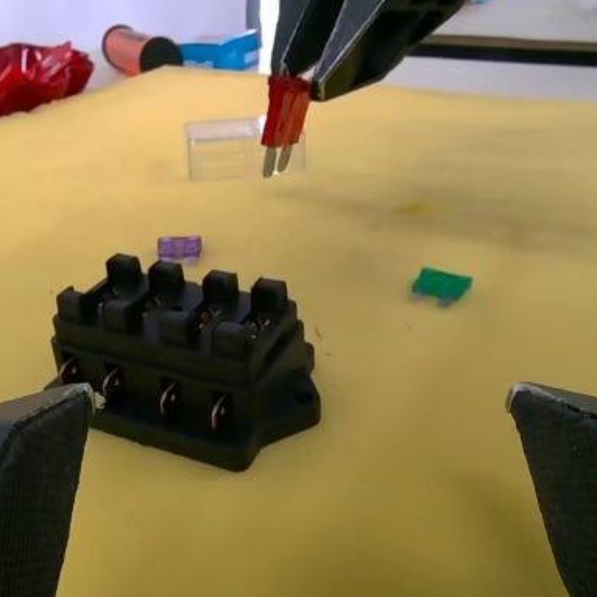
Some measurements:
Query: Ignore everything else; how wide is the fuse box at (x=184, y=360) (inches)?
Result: 1.9in
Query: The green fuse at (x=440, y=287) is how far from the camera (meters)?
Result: 0.225m
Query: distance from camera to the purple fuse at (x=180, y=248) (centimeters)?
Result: 26.5cm
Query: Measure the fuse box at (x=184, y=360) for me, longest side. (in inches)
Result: 3.0in
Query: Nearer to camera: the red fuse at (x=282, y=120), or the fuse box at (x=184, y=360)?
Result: the red fuse
